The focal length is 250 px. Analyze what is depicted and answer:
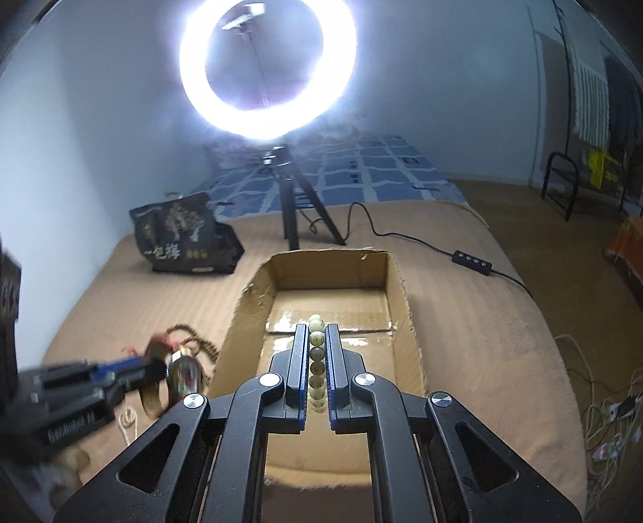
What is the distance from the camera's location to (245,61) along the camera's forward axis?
0.797ft

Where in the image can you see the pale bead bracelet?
[316, 350]

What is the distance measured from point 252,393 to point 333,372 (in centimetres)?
2.9

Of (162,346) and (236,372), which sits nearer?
(162,346)

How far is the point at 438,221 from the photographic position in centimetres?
46.1

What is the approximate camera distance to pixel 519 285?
0.967ft

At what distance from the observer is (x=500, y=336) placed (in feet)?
0.79

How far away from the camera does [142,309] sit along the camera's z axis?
375 millimetres

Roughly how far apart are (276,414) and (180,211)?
0.41m

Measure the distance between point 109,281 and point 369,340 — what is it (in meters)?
0.62

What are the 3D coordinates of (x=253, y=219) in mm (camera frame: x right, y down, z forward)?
(-152, -117, 575)

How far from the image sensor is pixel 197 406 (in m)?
0.06

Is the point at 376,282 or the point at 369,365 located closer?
the point at 369,365

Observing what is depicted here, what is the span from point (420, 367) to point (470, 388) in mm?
97

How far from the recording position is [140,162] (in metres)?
0.65

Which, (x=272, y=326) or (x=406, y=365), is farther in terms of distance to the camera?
(x=272, y=326)

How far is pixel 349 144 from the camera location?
3.350 ft

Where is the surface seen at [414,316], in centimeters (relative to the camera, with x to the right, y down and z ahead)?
(12.5, 6.2, 29.5)
